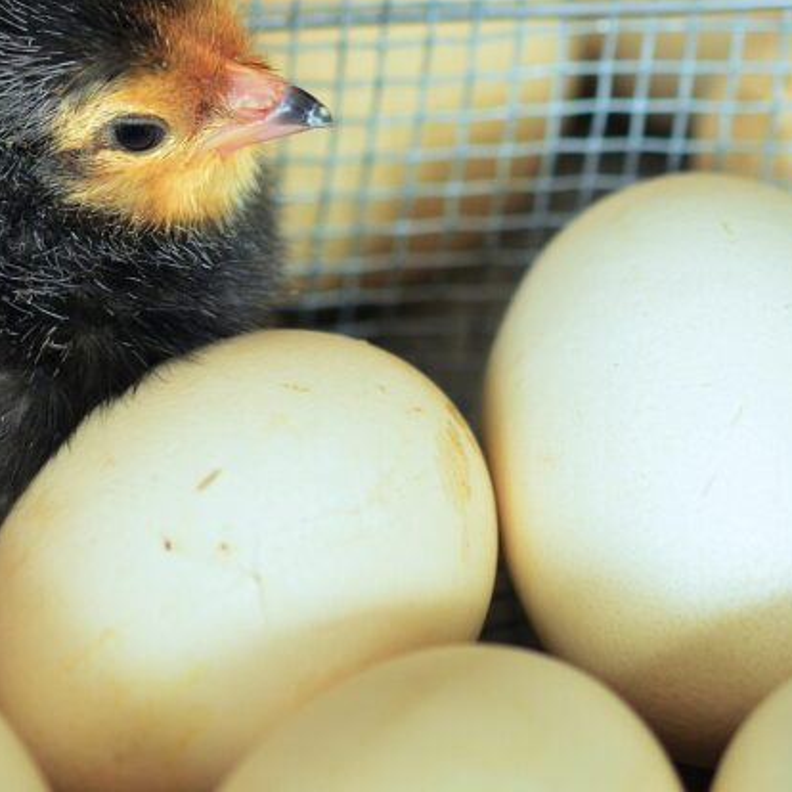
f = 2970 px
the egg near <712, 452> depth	28.7 cm.
